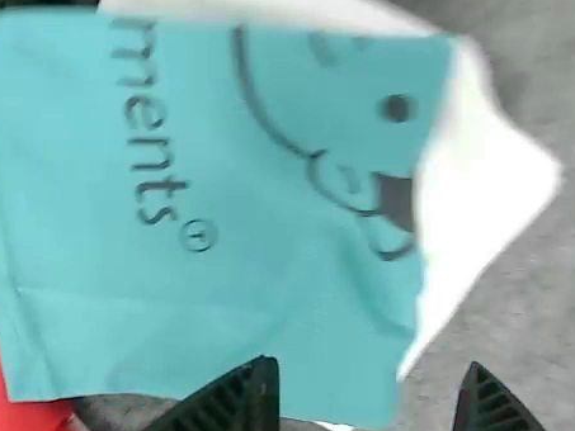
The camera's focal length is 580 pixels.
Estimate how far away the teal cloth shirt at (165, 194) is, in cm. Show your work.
Real span: about 13.2 cm
Edge pixels: (150, 393), (178, 23)
Span in pixels = sqrt((178 - 150)^2 + (393 - 23)^2) = 371 px
Distance = focal length * real span / span in pixels = 580 * 13.2 / 371 = 20.6 cm
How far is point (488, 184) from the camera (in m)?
0.201
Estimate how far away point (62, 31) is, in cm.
17.2
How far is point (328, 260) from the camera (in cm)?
20.4
